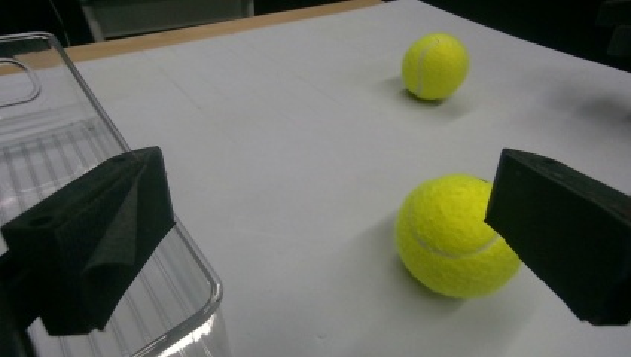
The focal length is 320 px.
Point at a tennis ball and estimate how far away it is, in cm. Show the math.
Location: (456, 256)
Edges: (429, 180), (474, 295)
Apparent size = sqrt((474 - 429)^2 + (295 - 180)^2) = 123 px
True size ≈ 6.0 cm
Distance = focal length * true size / apparent size = 320 * 6.0 / 123 = 15.6 cm
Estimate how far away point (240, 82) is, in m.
0.351
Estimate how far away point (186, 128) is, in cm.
28.2
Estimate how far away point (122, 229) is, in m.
0.068
